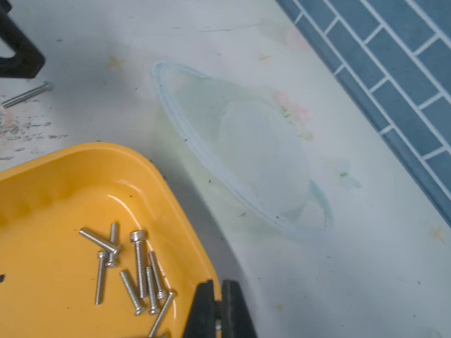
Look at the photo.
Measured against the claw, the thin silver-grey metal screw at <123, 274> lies left.
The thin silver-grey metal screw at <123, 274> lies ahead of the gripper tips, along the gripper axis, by 3.6 inches.
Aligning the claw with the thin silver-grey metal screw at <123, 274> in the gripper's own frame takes 2.8 inches left and 4.3 inches down.
